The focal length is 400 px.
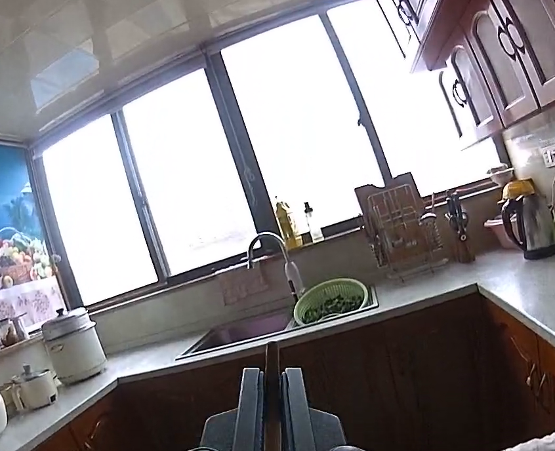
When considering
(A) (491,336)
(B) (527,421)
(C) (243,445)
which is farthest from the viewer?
(A) (491,336)

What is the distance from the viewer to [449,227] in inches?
62.64

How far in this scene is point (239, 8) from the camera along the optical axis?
1885 millimetres

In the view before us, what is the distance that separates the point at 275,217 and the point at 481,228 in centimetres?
102.2

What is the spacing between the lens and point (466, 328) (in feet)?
3.975

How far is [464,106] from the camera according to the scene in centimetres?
153.5

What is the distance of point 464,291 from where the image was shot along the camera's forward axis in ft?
4.002

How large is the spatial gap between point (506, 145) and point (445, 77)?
1.756ft

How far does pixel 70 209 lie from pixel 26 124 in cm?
64.4

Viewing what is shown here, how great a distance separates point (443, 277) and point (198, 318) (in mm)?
1217

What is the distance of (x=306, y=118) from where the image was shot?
2.092 m

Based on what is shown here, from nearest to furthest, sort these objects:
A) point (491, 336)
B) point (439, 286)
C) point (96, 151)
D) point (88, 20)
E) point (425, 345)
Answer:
point (491, 336) < point (425, 345) < point (439, 286) < point (88, 20) < point (96, 151)

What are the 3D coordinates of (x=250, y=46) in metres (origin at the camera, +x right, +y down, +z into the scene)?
(-0.143, -1.021, 2.140)

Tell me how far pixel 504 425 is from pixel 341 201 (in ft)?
4.311

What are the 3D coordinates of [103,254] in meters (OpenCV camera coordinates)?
(-1.070, 0.156, 2.326)

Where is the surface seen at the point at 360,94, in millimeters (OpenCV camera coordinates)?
(433, -694, 2022)

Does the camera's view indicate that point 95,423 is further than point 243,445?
Yes

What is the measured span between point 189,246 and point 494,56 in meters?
1.778

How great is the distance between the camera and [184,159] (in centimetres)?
222.6

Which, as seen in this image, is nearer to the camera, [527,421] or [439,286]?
[527,421]

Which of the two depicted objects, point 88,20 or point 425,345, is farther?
point 88,20

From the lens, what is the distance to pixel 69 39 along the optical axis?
1543 mm

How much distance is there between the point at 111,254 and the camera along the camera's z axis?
2.315 m
